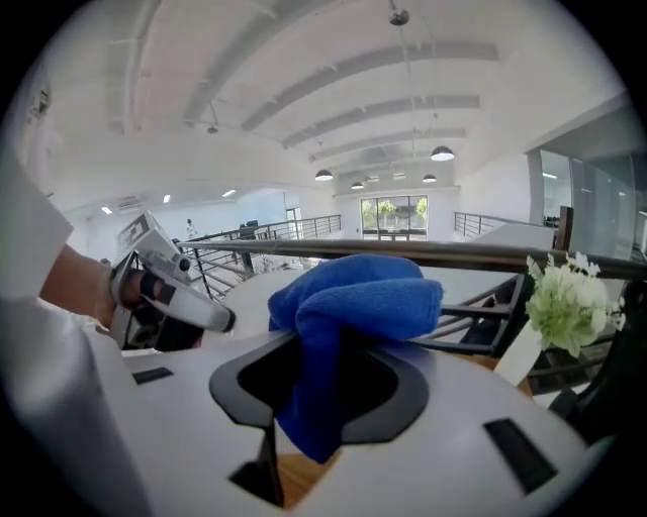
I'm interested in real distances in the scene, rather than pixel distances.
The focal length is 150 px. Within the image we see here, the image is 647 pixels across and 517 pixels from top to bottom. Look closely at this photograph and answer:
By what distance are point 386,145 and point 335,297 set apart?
6.172m

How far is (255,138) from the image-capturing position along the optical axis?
3.568 meters

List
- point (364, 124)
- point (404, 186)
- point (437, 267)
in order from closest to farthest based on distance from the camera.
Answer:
1. point (437, 267)
2. point (364, 124)
3. point (404, 186)

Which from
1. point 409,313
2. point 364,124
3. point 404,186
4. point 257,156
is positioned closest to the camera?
point 409,313

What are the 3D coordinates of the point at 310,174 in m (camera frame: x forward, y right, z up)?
(5.658, -0.485, 3.281)

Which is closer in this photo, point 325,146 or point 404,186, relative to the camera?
point 325,146

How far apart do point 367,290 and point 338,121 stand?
4.848m

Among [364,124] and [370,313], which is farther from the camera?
[364,124]

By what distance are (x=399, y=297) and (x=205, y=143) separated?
4737mm

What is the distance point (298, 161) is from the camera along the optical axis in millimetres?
5033

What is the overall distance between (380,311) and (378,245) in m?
0.443

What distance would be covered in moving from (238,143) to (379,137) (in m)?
4.229

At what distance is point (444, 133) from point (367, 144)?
241.8 centimetres

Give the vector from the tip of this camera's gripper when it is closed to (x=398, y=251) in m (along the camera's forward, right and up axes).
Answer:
(0.349, 0.248, 0.067)

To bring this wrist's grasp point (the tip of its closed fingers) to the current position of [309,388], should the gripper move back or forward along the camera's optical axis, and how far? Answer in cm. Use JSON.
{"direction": "back", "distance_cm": 2.1}

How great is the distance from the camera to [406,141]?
3742mm

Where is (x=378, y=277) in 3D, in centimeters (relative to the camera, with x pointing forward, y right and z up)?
(10.1, 3.8, -1.4)

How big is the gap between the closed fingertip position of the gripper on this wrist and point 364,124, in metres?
5.045

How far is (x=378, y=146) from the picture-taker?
4.498 meters

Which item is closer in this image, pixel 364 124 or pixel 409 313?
pixel 409 313

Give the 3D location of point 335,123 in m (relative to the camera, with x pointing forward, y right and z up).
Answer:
(3.349, 0.327, 3.582)

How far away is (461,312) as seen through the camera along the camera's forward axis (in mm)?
401

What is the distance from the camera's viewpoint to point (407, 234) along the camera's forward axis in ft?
20.931

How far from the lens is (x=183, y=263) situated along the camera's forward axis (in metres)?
0.165

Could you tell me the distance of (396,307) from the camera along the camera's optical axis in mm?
82

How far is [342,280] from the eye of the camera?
101 millimetres

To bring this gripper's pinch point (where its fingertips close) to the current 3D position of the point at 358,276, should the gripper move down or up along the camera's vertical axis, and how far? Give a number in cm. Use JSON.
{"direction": "up", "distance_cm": 3.9}
